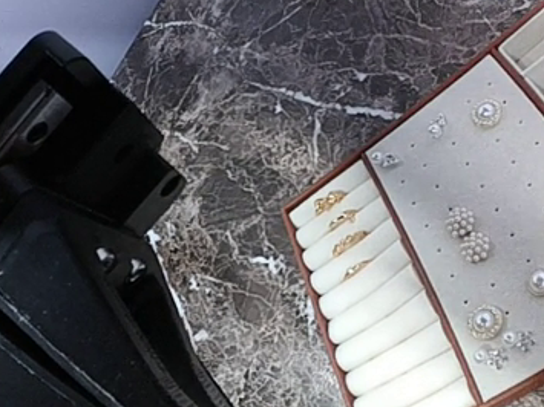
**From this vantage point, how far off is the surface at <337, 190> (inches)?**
11.5

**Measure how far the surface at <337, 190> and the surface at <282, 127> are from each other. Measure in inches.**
3.8

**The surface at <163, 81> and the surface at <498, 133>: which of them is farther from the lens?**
surface at <163, 81>

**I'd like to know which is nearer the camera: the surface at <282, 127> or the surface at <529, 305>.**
surface at <529, 305>

